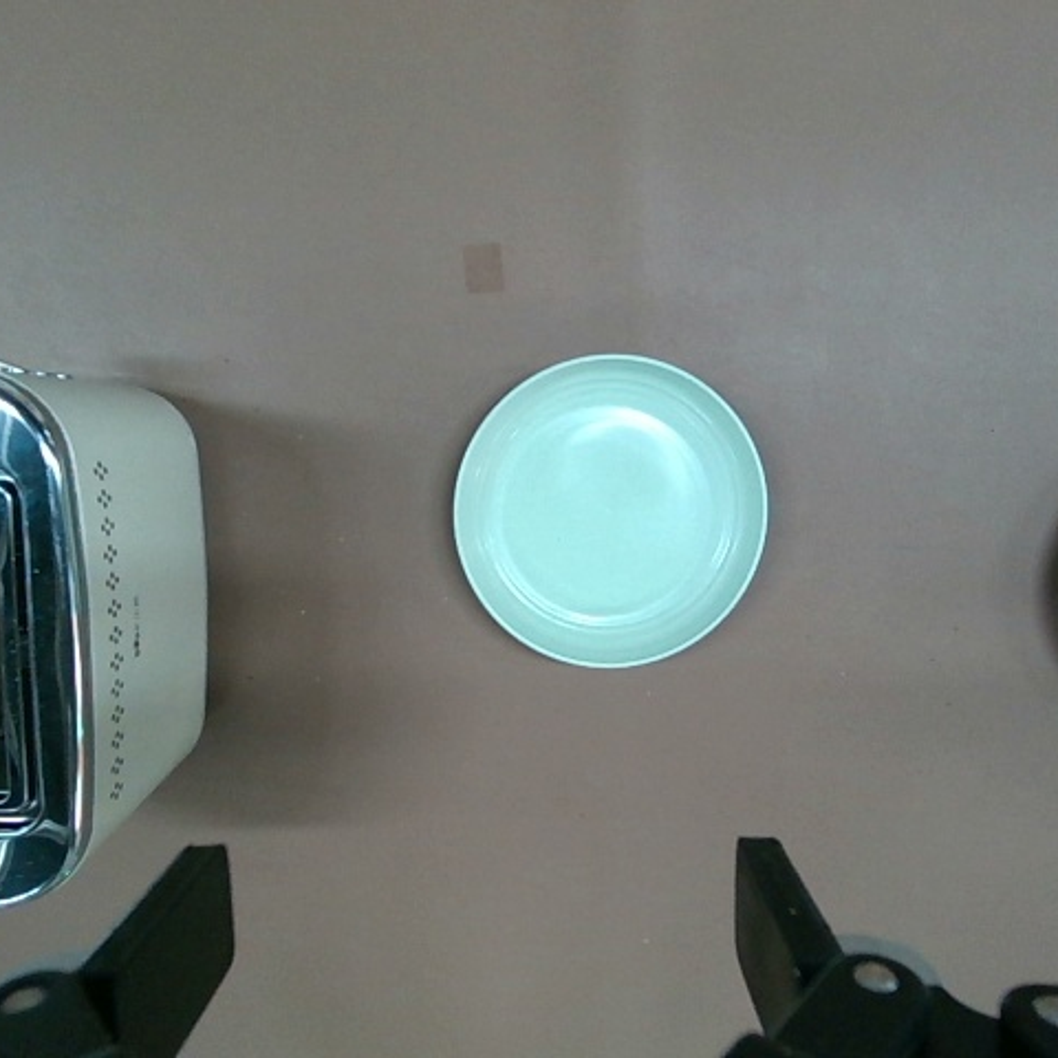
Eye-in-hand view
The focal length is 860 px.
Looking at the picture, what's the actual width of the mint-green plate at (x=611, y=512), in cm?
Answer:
roughly 19.9 cm
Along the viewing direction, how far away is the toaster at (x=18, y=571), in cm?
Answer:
roughly 36.7 cm
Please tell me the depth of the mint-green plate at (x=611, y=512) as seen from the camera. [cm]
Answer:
roughly 55.6 cm
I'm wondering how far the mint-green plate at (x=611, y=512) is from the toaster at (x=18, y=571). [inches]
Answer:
roughly 13.1 in
